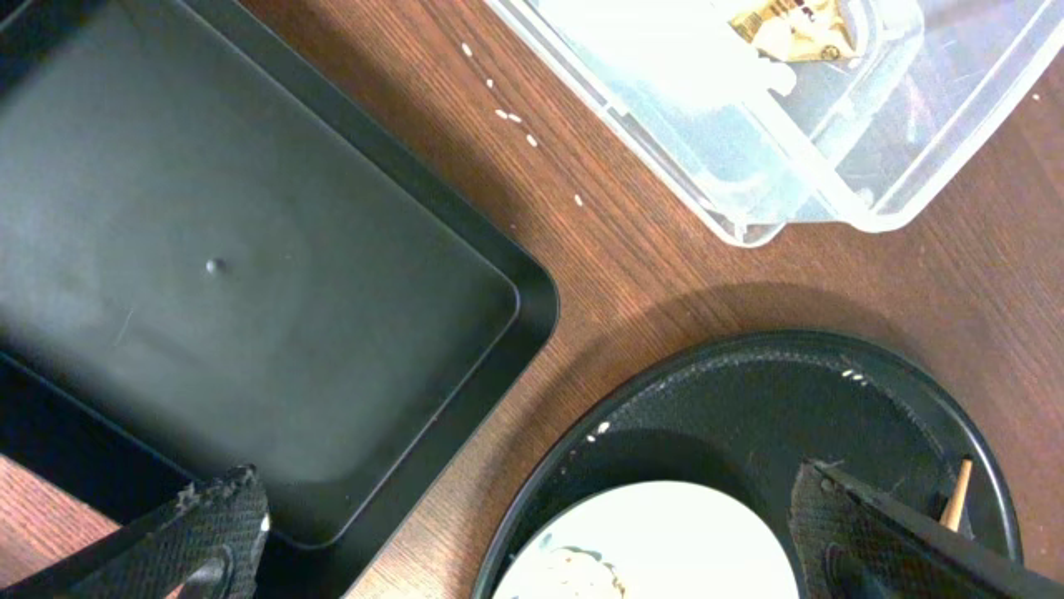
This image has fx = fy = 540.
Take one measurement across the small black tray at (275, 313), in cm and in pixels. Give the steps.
Real size ≈ 19.3 cm
Opposite edges: (39, 471), (343, 95)
Size in the image = √((343 − 39)² + (471 − 95)²) = 484 px
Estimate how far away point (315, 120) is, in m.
0.254
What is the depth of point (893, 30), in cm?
31.8
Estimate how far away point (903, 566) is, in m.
0.068
